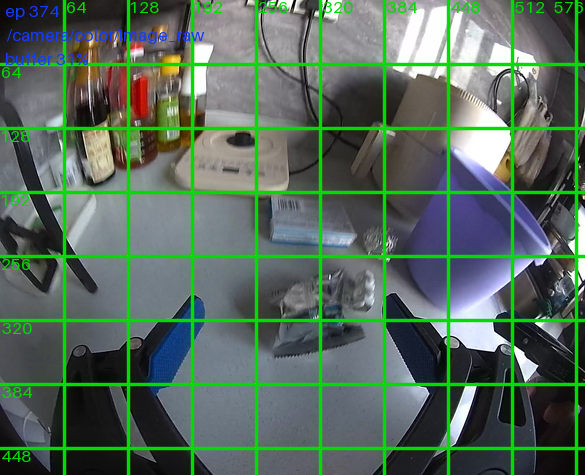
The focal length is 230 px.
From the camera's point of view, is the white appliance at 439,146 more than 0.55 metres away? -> no
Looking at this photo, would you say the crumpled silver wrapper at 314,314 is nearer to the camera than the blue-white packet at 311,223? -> yes
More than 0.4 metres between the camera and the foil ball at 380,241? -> no
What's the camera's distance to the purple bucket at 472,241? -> 0.176 metres
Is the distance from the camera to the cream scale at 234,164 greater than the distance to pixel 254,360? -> yes
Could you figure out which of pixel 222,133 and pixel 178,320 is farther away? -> pixel 222,133
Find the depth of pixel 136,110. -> 0.246 metres
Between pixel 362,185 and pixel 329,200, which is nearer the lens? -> pixel 329,200
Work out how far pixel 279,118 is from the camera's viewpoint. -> 0.441 metres
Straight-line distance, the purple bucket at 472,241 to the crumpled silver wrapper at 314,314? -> 0.176 metres
